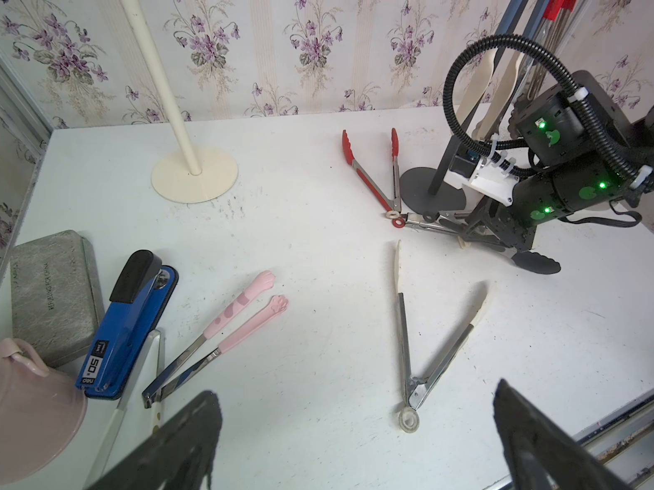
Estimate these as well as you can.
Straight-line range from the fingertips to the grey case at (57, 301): 40.7 centimetres.
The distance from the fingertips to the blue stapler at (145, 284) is 34.8 centimetres.
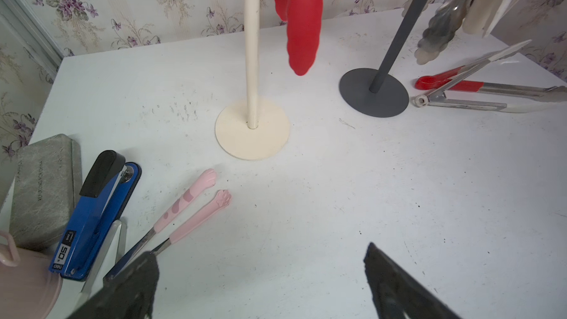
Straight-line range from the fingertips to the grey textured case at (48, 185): 36.3 centimetres.
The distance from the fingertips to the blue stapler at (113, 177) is 29.0 centimetres.
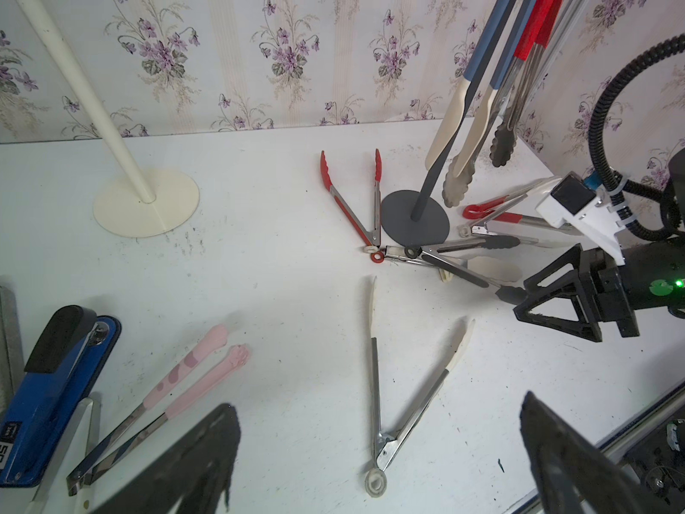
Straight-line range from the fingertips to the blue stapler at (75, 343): 37.8 centimetres.
